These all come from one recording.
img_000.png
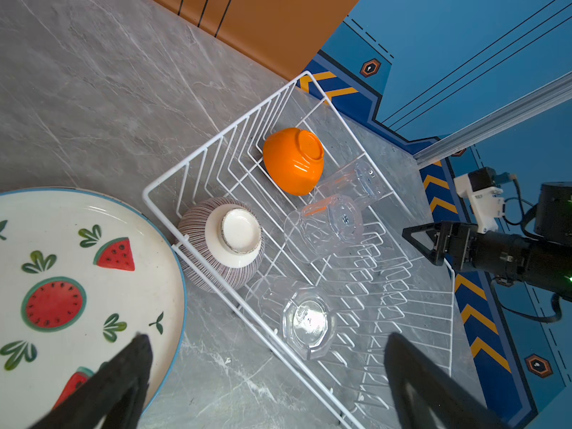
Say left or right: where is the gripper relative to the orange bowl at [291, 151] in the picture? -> left
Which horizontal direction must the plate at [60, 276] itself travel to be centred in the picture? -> right
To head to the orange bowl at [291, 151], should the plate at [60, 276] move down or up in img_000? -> up
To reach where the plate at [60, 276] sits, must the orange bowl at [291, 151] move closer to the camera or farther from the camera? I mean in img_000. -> closer
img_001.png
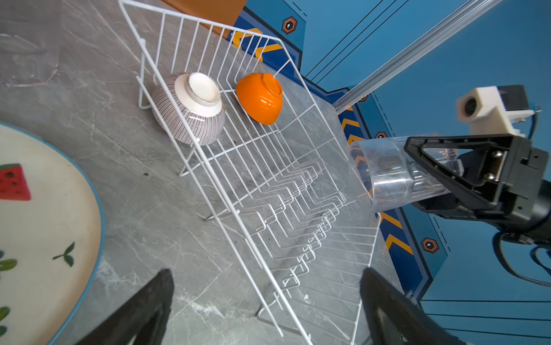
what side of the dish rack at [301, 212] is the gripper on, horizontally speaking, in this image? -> left
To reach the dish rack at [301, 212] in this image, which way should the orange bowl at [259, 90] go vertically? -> down
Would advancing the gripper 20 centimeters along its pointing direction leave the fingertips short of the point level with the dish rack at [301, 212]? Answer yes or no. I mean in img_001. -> yes
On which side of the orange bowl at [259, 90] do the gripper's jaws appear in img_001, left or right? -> right
